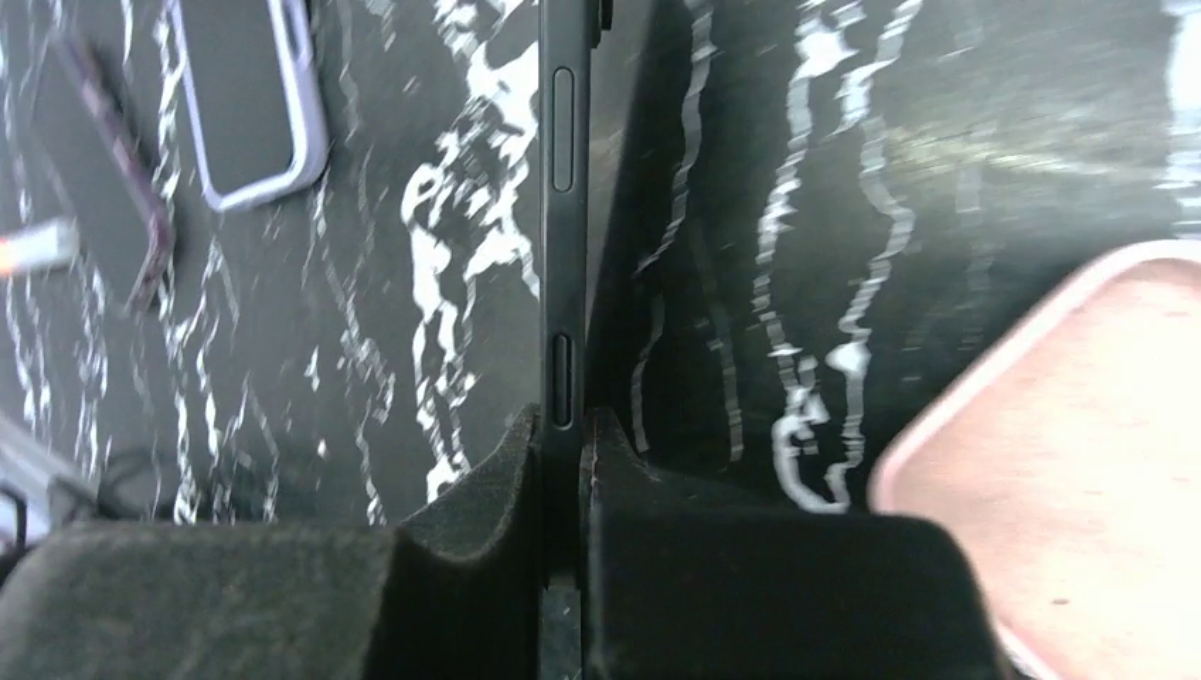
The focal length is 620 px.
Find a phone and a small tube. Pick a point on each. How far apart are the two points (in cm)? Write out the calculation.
Phone: at (98, 173), depth ≈ 32.7 cm
Small tube: at (38, 248), depth ≈ 38.6 cm
Gap across the image ≈ 9.2 cm
Depth gap = 38.6 - 32.7 = 5.9 cm
Straight-line distance = √(gap across the image² + depth gap²) = √(9.2² + 5.9²) = 10.9 cm
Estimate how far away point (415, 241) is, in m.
0.215
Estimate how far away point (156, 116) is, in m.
0.306
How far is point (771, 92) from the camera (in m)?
0.143
